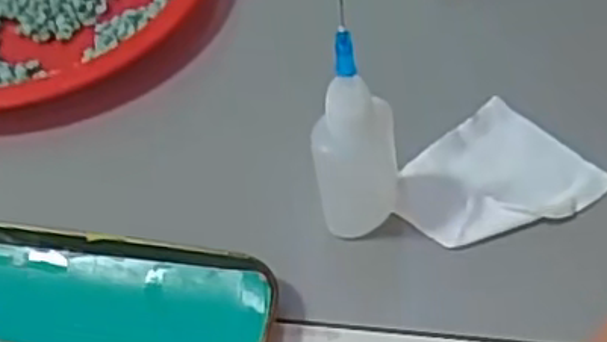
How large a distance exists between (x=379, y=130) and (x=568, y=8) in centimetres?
45.5

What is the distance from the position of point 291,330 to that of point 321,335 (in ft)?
0.036

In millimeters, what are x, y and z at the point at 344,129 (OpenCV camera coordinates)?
(14, -14, 310)

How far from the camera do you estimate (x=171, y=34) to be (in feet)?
1.307

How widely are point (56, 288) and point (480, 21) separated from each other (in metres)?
0.475

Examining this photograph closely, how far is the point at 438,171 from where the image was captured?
14.41 inches

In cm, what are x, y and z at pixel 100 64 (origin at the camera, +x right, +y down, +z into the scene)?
(-8.3, -4.3, 39.8)

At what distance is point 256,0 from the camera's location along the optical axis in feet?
2.079

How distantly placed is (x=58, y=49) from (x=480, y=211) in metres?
0.203

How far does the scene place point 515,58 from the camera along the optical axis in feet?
2.507

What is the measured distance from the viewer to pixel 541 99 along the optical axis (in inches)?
31.53

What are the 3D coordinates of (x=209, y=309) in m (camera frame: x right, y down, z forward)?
(-0.032, 0.048, 0.328)

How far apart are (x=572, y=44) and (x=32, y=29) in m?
0.471

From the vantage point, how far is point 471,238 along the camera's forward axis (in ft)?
1.123

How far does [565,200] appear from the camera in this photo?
0.348 metres

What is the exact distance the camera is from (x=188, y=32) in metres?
0.402

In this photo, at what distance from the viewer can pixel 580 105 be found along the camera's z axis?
2.662 ft
